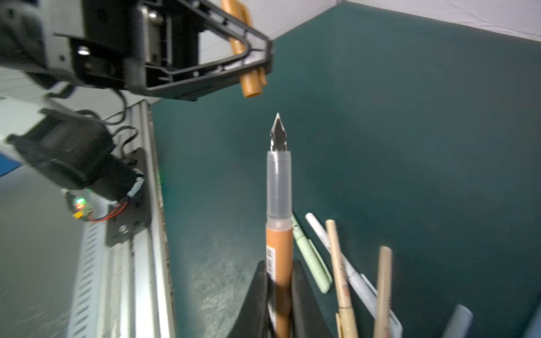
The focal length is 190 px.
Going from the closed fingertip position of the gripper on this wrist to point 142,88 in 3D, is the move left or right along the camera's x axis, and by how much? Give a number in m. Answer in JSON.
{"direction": "left", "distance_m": 0.083}

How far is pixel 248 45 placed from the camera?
12.0 cm

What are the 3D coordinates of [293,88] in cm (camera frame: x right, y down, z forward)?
(2.9, -15.9, 43.3)

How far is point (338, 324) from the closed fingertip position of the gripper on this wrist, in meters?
0.141

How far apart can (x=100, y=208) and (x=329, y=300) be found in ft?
1.286

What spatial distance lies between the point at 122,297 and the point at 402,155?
42.8cm

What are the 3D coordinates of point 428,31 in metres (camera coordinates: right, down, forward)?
(0.344, -0.288, 0.441)

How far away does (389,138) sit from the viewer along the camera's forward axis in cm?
29.9

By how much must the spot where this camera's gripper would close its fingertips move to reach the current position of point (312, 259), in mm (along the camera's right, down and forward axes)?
(38, 52, 122)

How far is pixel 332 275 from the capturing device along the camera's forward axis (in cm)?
21.2

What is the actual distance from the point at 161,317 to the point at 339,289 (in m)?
0.214

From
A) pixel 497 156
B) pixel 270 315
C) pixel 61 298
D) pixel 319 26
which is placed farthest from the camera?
pixel 319 26

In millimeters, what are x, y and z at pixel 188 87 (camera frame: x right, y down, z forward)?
(-60, -46, 124)

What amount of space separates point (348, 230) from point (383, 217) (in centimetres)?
4.5

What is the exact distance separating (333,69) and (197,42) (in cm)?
37.4

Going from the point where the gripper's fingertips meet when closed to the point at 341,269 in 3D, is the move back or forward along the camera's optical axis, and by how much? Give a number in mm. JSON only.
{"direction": "forward", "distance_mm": 104}

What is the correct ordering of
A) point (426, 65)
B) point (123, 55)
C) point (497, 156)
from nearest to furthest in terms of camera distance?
1. point (123, 55)
2. point (497, 156)
3. point (426, 65)

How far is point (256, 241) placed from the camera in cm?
25.4

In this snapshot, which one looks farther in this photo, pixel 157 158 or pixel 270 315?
pixel 157 158

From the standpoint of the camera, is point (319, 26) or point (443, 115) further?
point (319, 26)

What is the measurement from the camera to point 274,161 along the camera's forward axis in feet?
0.257

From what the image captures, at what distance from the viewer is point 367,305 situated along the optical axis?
0.185 meters

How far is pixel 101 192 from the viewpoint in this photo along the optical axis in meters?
0.299

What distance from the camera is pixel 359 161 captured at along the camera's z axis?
0.289 meters

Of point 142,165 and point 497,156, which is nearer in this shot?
point 497,156

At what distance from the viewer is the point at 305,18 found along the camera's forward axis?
65.8 centimetres

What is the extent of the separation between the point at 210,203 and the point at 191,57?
0.219 m
